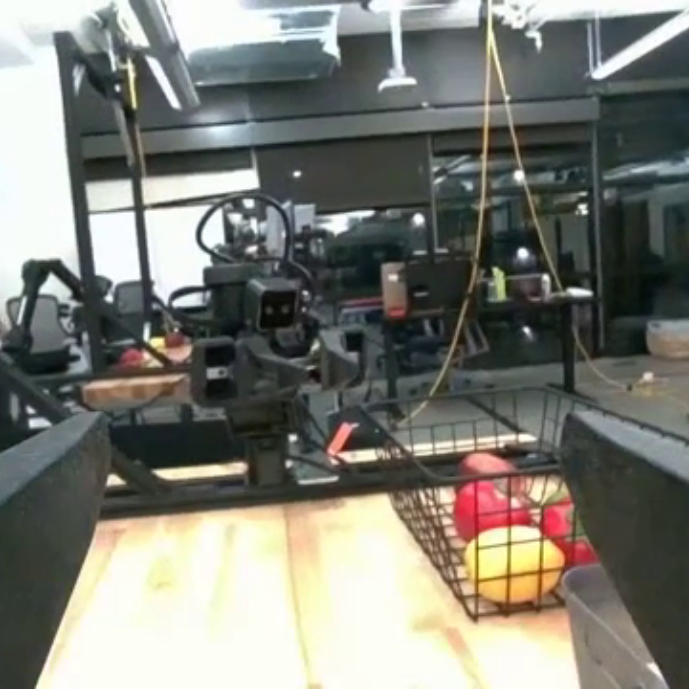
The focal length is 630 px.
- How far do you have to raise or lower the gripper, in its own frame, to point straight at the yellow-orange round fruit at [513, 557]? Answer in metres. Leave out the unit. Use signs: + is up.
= -0.274
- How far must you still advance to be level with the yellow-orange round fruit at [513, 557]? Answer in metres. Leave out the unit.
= 0.301
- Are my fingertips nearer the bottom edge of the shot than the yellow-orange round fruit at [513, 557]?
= no
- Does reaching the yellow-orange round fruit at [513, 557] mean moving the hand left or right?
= right
